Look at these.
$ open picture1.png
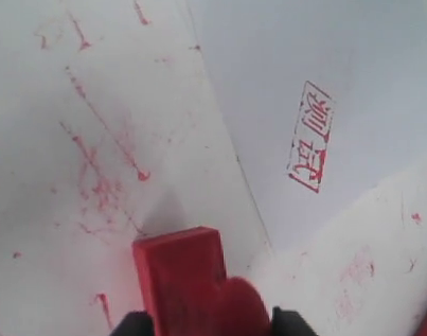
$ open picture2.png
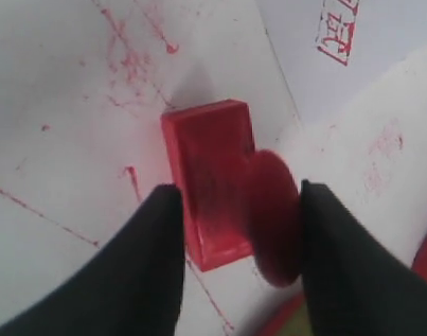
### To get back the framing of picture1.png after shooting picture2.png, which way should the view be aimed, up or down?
Up

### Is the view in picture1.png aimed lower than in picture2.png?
No

